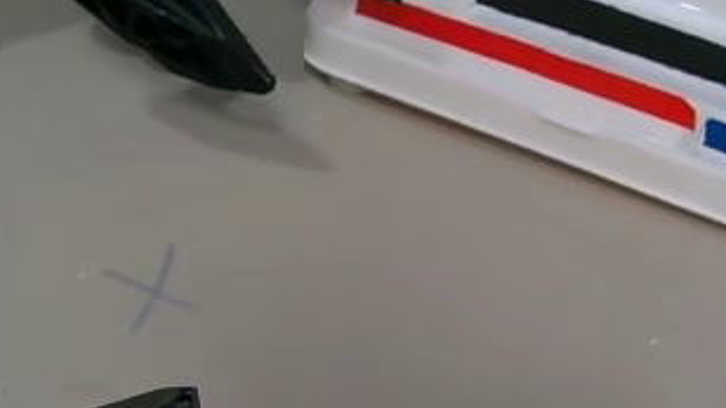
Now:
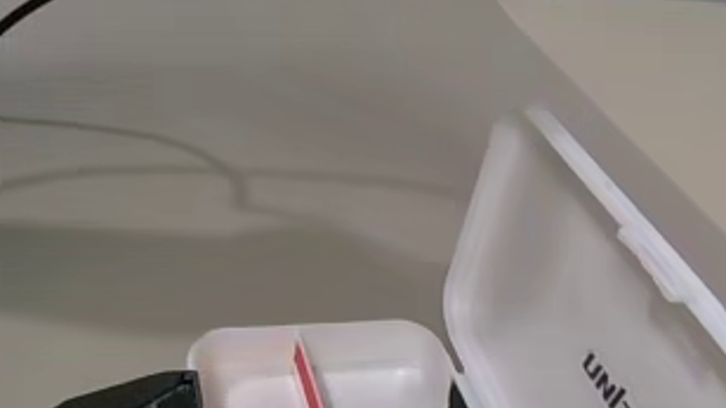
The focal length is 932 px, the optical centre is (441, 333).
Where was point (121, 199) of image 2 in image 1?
out of view
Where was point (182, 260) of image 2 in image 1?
out of view
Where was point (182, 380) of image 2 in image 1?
on the gripper
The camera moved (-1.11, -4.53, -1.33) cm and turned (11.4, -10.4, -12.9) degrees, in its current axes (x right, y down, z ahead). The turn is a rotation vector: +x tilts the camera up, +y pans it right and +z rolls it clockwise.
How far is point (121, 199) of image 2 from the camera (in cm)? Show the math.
Same point in image 1: out of view, so can't triangulate
Depth ≈ 41.0 cm
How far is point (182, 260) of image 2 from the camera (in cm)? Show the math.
Same point in image 1: out of view, so can't triangulate
Depth ≈ 38.2 cm
